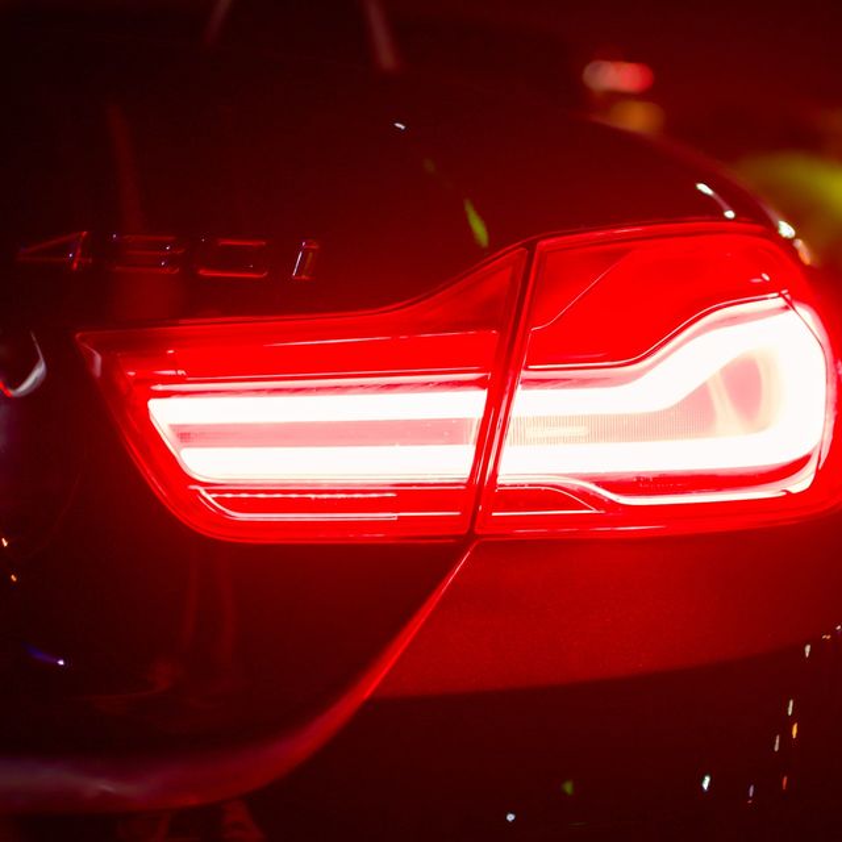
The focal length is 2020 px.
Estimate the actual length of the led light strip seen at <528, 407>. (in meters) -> around 0.382 meters
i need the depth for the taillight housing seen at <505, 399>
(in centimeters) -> around 118.4 centimeters
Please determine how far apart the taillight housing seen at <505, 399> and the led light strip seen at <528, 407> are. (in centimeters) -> around 1.4 centimeters
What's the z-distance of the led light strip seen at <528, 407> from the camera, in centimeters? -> around 118.6 centimeters
